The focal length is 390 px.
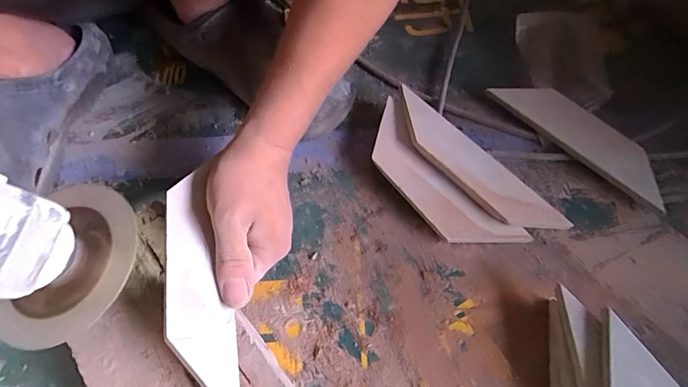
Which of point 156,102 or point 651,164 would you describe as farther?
point 156,102

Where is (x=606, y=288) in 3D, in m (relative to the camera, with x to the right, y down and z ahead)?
(0.218, 0.078, 0.320)

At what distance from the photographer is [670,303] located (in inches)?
12.17

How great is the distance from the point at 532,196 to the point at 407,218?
0.111 meters

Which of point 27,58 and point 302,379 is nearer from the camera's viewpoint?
point 302,379

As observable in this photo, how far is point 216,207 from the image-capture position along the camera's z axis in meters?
0.259

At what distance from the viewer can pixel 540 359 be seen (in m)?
0.294

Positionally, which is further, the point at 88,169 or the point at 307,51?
the point at 88,169

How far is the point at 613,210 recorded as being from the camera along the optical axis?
34.9 centimetres

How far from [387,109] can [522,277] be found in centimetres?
19.4

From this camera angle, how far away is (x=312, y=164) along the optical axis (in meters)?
0.382

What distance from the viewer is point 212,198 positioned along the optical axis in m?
0.263

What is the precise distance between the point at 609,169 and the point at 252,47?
35.7 cm

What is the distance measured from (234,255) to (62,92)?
0.272 meters

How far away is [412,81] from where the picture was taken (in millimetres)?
420

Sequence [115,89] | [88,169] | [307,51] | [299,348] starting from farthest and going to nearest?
[115,89] → [88,169] → [299,348] → [307,51]

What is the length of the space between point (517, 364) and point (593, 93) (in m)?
0.286

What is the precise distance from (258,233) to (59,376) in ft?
0.667

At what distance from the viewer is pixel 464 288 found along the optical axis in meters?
0.322

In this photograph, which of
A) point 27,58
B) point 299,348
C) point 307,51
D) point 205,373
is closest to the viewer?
point 205,373

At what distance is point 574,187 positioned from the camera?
36.0 cm

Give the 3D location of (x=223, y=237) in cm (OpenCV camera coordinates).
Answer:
(-8.1, 3.0, 26.1)

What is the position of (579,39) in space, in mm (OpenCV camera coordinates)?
(246, -161, 402)
